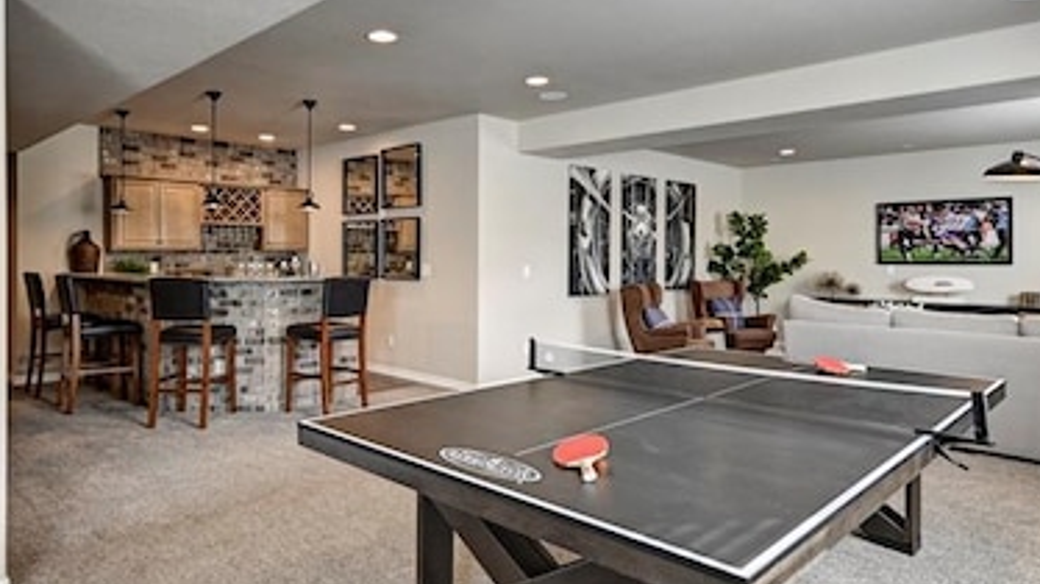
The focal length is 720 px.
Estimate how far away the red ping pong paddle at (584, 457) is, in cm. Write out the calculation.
Opposite edges: (551, 457), (608, 457)
True span ≈ 12.2 cm
Span in pixels = 608 - 551 = 57 px
Depth = focal length * true span / span in pixels = 720 * 12.2 / 57 = 154.1 cm
